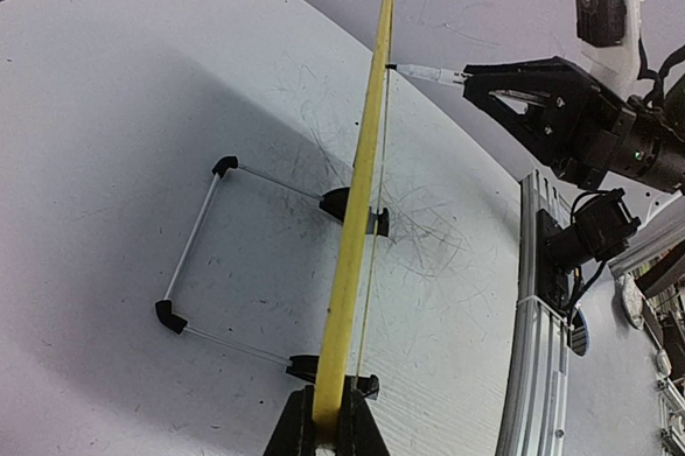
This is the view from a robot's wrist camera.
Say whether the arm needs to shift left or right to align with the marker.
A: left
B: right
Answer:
B: right
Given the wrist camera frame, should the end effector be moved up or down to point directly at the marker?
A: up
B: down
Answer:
A: up
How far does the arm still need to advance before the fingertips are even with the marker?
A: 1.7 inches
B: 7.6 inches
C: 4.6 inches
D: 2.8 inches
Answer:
B: 7.6 inches
